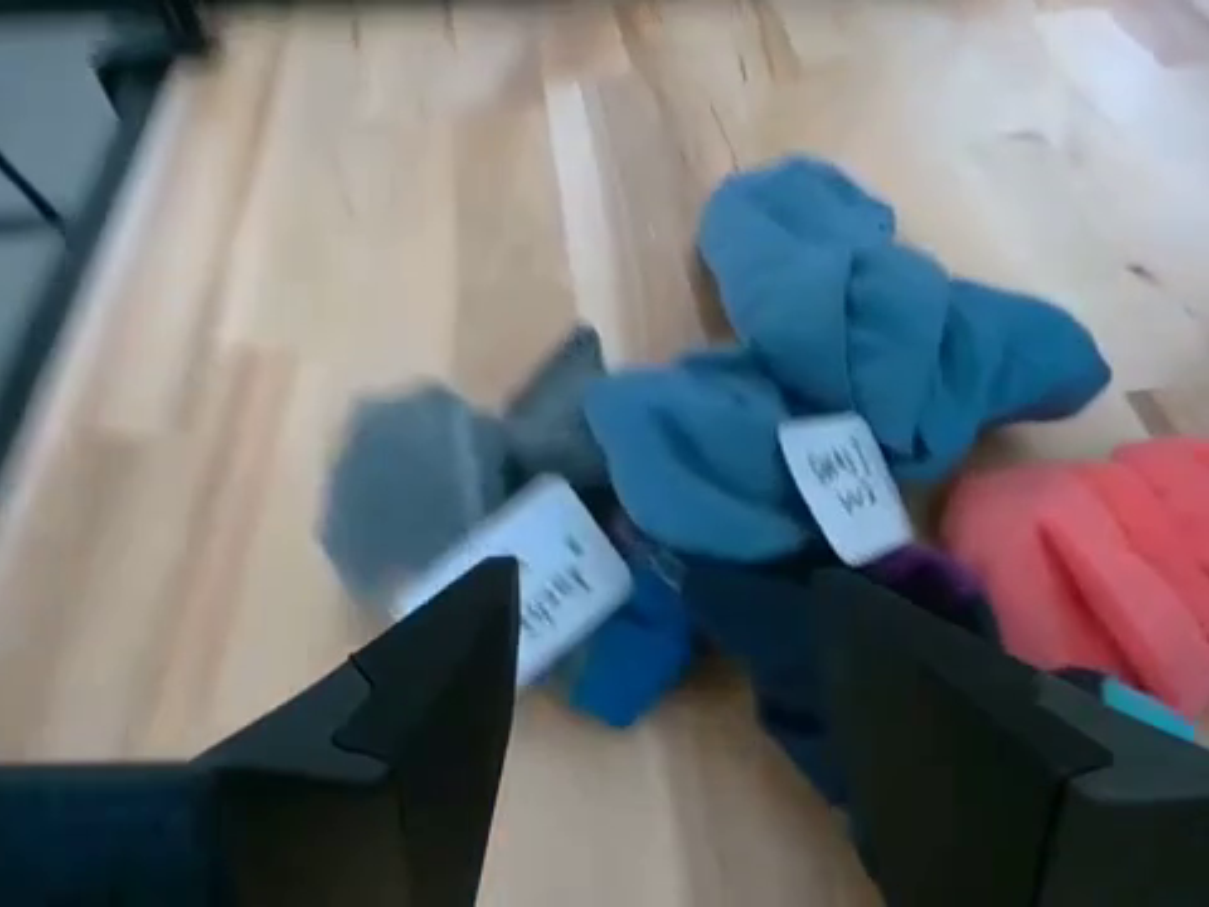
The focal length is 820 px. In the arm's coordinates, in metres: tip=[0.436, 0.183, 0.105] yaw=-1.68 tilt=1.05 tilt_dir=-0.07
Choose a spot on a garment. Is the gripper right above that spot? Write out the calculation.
Garment: at (1162, 558)
Going straight down, the gripper lands at: (671, 830)
Gap right in the picture ≈ 0.120 m
Gap up in the picture ≈ 0.050 m
Picture right, in the arm's axes = (cos(yaw), sin(yaw)) = (cos(-1.68), sin(-1.68)) = (-0.109, -0.994)
Picture up, in the arm's axes = (-sin(yaw), cos(yaw)) = (0.994, -0.109)
Move = gap right · picture right + gap up · picture up = 0.120 · (-0.109, -0.994) + 0.050 · (0.994, -0.109) = (0.037, -0.125) m
Target = tip + move = (0.436, 0.183) + (0.037, -0.125) = (0.473, 0.058) m
Distance to move = √(0.037² + (-0.125)²) = 0.130 m
Lined up (within 0.02 m)? 0.130 ≥ 0.02, so no
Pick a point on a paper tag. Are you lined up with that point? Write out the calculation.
Paper tag: at (827, 444)
Going straight down, the gripper lands at: (671, 830)
Gap right in the picture ≈ 0.041 m
Gap up in the picture ≈ 0.072 m
Picture right, in the arm's axes = (cos(yaw), sin(yaw)) = (cos(-1.68), sin(-1.68)) = (-0.109, -0.994)
Picture up, in the arm's axes = (-sin(yaw), cos(yaw)) = (0.994, -0.109)
Move = gap right · picture right + gap up · picture up = 0.041 · (-0.109, -0.994) + 0.072 · (0.994, -0.109) = (0.067, -0.049) m
Target = tip + move = (0.436, 0.183) + (0.067, -0.049) = (0.503, 0.134) m
Distance to move = √(0.067² + (-0.049)²) = 0.083 m
Lined up (within 0.02 m)? 0.083 ≥ 0.02, so no
